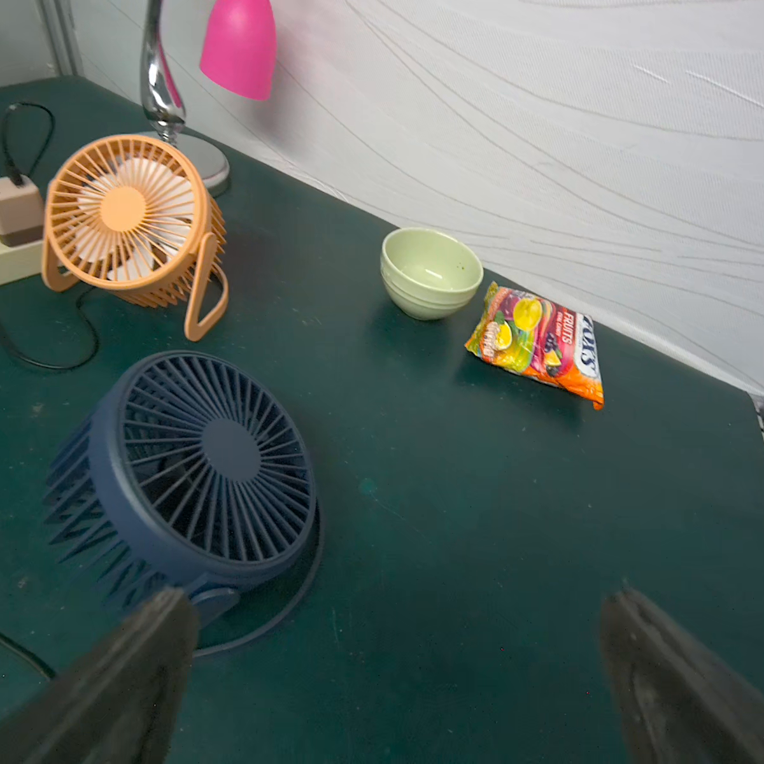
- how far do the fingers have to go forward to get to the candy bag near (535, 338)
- about 37.3 cm
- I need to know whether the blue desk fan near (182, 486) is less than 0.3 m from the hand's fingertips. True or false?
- true
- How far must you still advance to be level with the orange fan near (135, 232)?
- about 31.1 cm
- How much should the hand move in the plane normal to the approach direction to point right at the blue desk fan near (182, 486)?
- 10.4 cm left; 4.9 cm down
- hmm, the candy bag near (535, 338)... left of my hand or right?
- right
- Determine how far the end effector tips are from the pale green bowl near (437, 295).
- about 38.2 cm
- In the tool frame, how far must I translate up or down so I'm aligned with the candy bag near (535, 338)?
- 8.7 cm down
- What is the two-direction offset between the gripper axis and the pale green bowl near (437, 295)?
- 4.6 cm right; 4.4 cm down
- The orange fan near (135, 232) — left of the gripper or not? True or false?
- true
